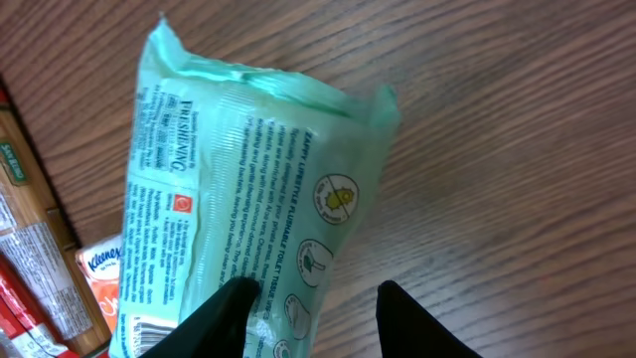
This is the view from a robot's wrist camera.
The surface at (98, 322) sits 231 mm from the camera.
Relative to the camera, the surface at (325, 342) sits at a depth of 215 mm.
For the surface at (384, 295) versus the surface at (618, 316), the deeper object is the surface at (618, 316).
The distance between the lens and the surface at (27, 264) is 211 mm.
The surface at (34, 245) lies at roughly 213 mm from the camera.
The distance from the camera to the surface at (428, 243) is 190 mm.
